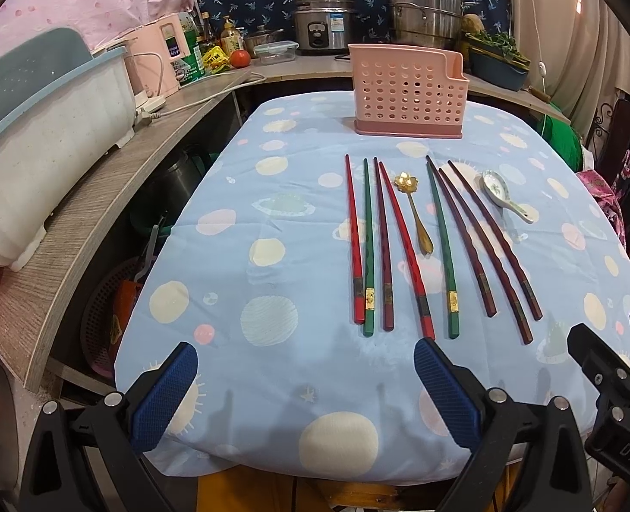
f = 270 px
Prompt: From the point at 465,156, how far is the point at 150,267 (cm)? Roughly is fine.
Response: ~64 cm

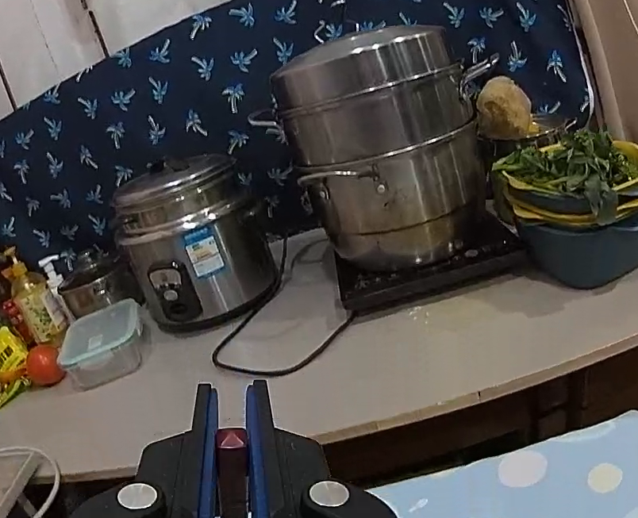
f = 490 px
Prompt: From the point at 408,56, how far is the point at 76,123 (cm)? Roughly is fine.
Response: ~73 cm

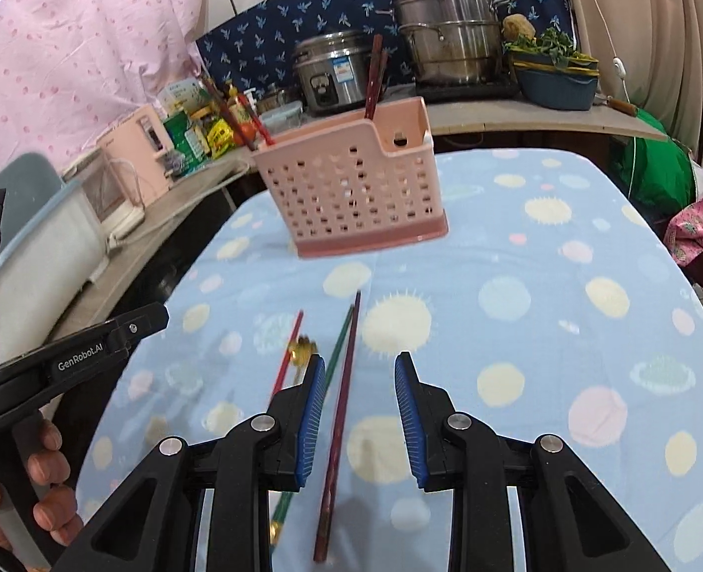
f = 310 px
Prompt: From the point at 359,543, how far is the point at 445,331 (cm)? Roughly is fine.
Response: ~17 cm

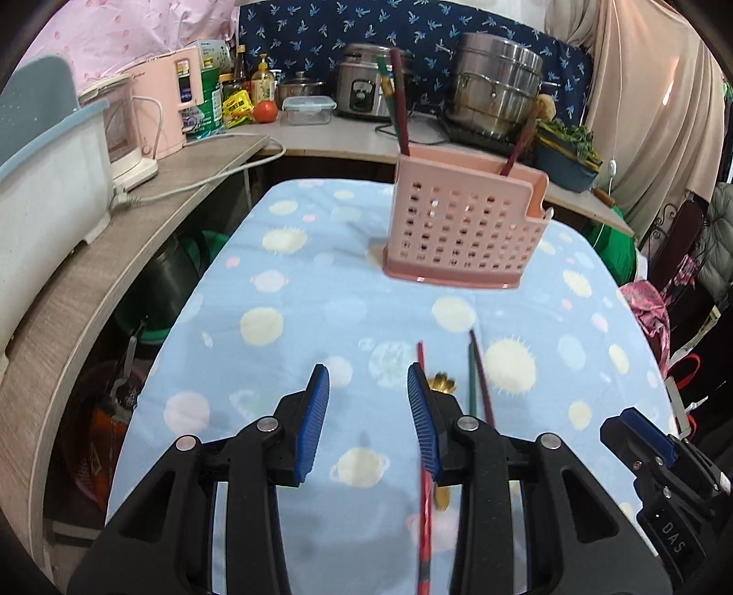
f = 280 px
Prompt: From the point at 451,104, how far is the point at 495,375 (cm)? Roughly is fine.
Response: ~79 cm

